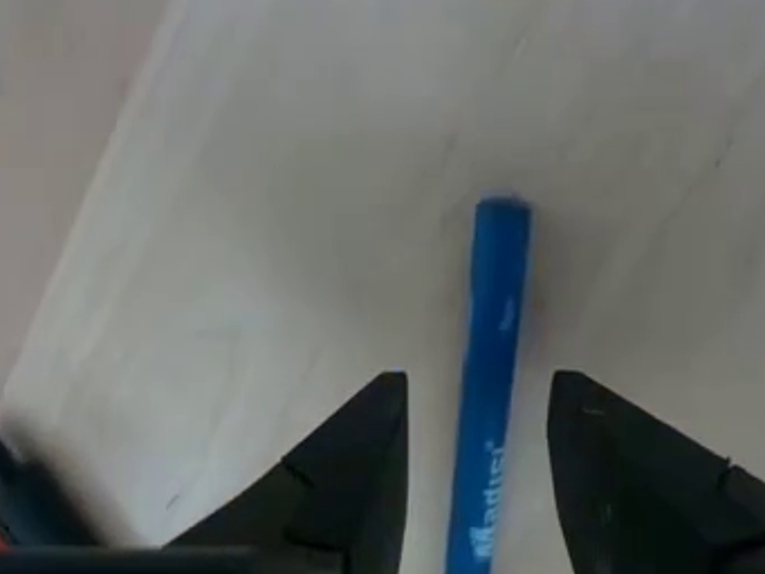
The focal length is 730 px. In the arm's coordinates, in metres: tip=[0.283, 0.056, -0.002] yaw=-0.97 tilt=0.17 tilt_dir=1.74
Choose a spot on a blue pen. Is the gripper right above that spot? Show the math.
Blue pen: at (485, 420)
Spot straight below the gripper: (479, 408)
Error right in the image ≈ 0.001 m
Error up in the image ≈ -0.002 m
Image right, in the arm's axes = (cos(yaw), sin(yaw)) = (cos(-0.97), sin(-0.97)) = (0.565, -0.825)
Image up, in the arm's axes = (-sin(yaw), cos(yaw)) = (0.825, 0.565)
Move = error right × image right + error up × image up = 0.001 × (0.565, -0.825) + (-0.002) × (0.825, 0.565) = (-0.001, -0.002) m
New position = tip + move = (0.283, 0.056) + (-0.001, -0.002) = (0.282, 0.054) m
Length of the move = √((-0.001)² + (-0.002)²) = 0.002 m
Lined up (within 0.02 m)? 0.002 < 0.02, so yes
